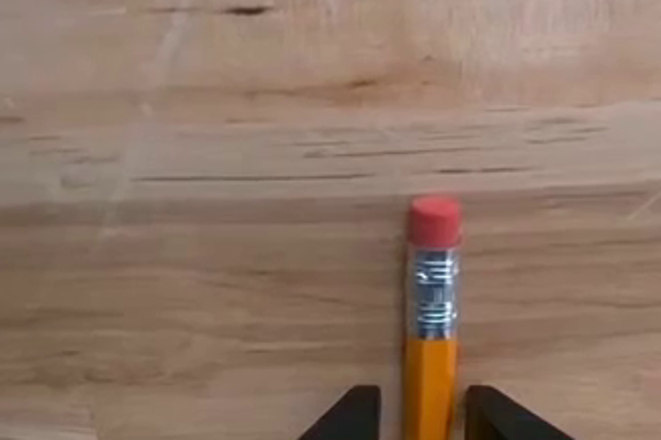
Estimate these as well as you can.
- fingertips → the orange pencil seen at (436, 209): 0.035 meters
